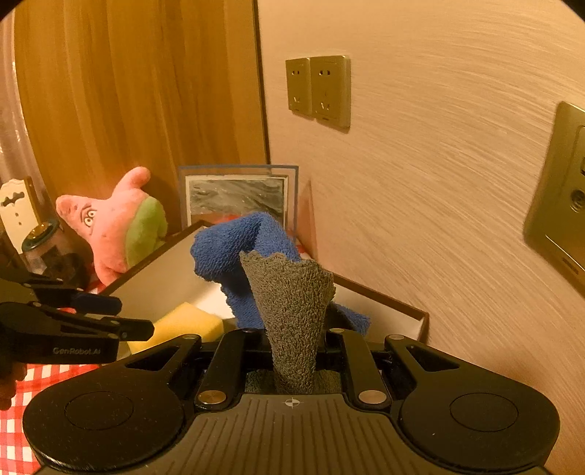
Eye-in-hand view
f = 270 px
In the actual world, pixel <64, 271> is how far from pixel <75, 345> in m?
0.438
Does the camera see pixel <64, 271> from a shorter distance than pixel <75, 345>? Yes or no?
no
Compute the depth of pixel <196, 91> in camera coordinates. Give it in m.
0.431
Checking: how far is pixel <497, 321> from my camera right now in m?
0.156
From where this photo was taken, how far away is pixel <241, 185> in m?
0.419
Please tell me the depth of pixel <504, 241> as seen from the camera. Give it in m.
0.140
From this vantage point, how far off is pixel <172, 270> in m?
0.379
